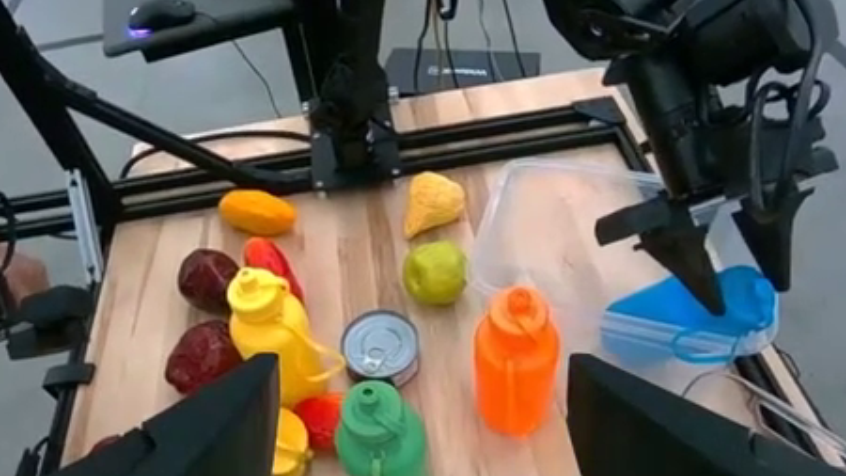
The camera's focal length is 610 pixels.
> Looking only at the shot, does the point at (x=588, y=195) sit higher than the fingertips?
yes
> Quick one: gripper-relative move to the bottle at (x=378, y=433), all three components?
1 millimeter left / 209 millimeters down / 277 millimeters forward
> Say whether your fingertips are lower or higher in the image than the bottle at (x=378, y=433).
higher
